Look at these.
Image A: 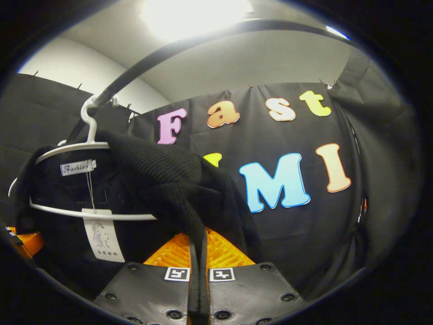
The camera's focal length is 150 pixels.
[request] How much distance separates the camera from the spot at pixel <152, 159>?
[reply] The camera is 11.2 centimeters from the spot at pixel <152, 159>.
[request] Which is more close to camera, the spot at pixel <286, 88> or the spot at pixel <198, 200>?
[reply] Should be the spot at pixel <198, 200>.
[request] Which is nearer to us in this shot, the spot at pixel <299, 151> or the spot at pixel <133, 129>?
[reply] Going with the spot at pixel <299, 151>.
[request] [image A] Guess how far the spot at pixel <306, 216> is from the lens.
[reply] Its depth is about 56.6 centimeters.
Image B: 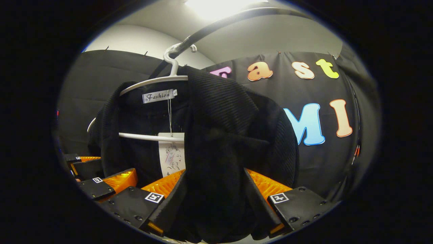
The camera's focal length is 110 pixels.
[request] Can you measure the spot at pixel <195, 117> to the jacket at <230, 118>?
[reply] Around 4.3 centimeters.
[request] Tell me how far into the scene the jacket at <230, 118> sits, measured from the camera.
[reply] Approximately 12.6 centimeters.
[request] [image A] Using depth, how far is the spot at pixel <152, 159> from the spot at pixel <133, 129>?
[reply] The distance is about 126.5 centimeters.
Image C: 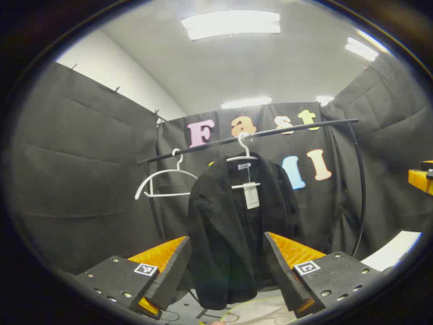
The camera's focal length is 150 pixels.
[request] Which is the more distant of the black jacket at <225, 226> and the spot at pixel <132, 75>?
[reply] The spot at pixel <132, 75> is further away.
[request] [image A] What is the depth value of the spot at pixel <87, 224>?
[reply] Depth: 11.4 centimeters.
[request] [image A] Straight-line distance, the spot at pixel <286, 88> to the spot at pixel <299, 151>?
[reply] Just about 58.8 centimeters.
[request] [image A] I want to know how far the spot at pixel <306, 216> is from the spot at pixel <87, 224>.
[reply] I'd say 79.1 centimeters.
